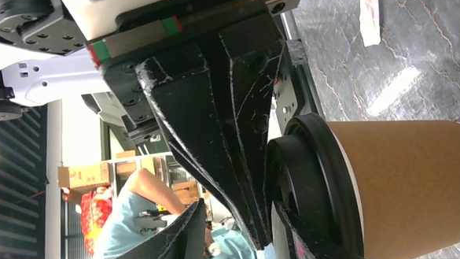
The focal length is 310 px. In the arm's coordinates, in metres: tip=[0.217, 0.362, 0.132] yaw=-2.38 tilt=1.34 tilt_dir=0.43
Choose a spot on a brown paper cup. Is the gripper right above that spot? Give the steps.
Brown paper cup: pixel (423, 175)
Spot straight below the gripper: (239, 208)
Error right in the image ≈ 0.031 m
Error up in the image ≈ 0.028 m
Image right, in the arm's axes = (cos(yaw), sin(yaw)) = (cos(-2.38), sin(-2.38)) = (-0.724, -0.690)
Image up, in the arm's axes = (-sin(yaw), cos(yaw)) = (0.690, -0.724)
Move = error right × image right + error up × image up = 0.031 × (-0.724, -0.690) + 0.028 × (0.690, -0.724) = (-0.003, -0.042) m
New position = tip + move = (0.217, 0.362) + (-0.003, -0.042) = (0.214, 0.320) m
Length of the move = √((-0.003)² + (-0.042)²) = 0.042 m
Lined up (within 0.02 m)? 0.042 ≥ 0.02, so no
